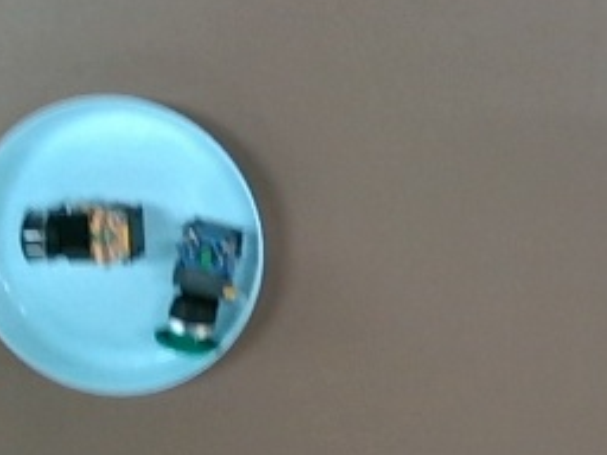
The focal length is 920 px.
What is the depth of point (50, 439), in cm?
59.5
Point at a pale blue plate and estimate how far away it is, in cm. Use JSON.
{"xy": [79, 323], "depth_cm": 58.3}
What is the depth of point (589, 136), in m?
0.56
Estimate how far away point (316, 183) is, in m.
0.57
